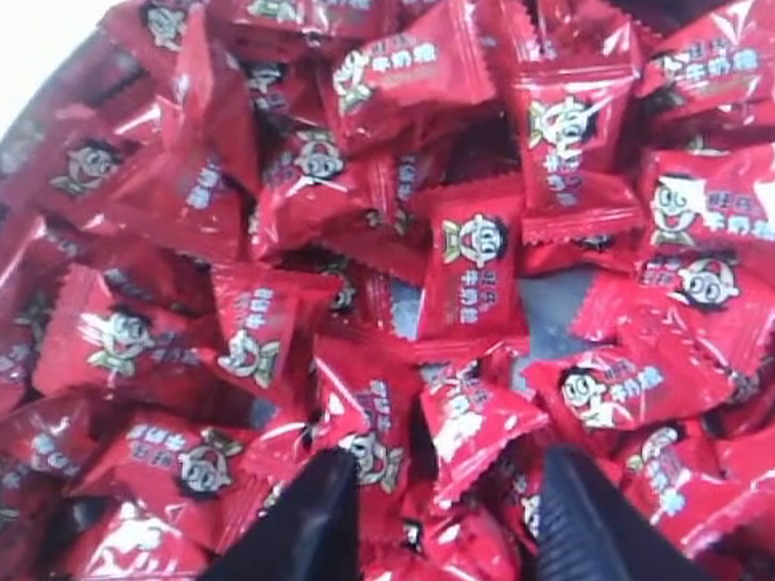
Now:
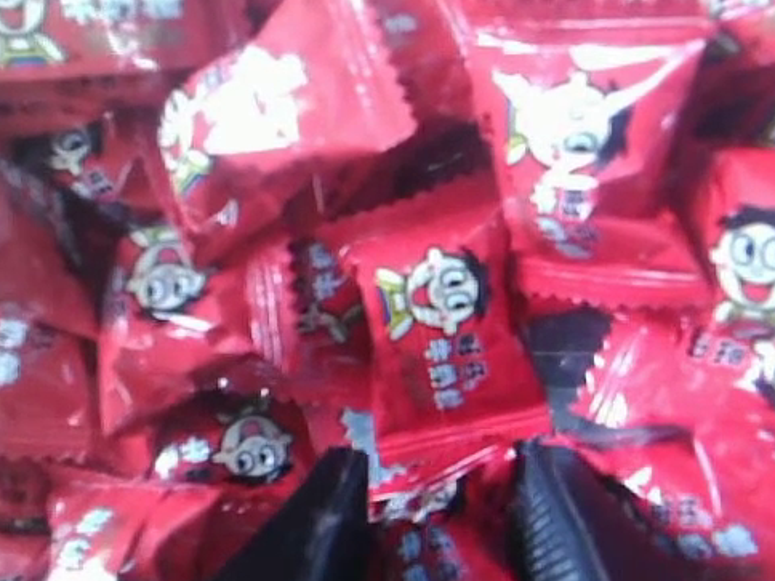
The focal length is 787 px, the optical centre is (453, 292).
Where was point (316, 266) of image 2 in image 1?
[402, 179]
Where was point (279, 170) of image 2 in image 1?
[410, 105]
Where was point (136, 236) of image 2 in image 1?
[300, 134]
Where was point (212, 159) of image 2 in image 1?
[372, 91]
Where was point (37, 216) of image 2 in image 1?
[250, 108]
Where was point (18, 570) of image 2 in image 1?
[176, 329]
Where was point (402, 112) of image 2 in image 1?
[486, 86]
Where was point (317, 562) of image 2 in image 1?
on the gripper
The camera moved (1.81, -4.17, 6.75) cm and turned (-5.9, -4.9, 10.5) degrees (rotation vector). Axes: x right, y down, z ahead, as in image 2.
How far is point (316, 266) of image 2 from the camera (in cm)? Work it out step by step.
Same point in image 1: (402, 179)
Lens distortion: small
With the camera's turn undone = (402, 179) rotated by (5.9, 4.9, -10.5) degrees = (441, 101)
Disparity in y = 101 - 266 = -165 px
Pixels from centre = 101 - 292 = -191 px
Depth = (focal length * move down - pixels from centre * move ahead) / disparity = (787 * (-4.17) - (-191) * 6.75) / (-165) = (-3281.79 - (-1289.25)) / (-165) = -1992.54 / (-165) = 12.1 cm
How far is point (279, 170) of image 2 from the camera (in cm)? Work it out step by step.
Same point in image 1: (410, 105)
Lens distortion: small
With the camera's turn undone = (410, 105) rotated by (5.9, 4.9, -10.5) degrees = (435, 23)
Disparity in x = 435 - 279 = 156 px
Pixels from centre = 435 - 453 = -18 px
Depth = (focal length * move right - pixels from centre * move ahead) / disparity = (787 * 1.81 - (-18) * 6.75) / 156 = (1424.47 - (-121.5)) / 156 = 1545.97 / 156 = 9.9 cm
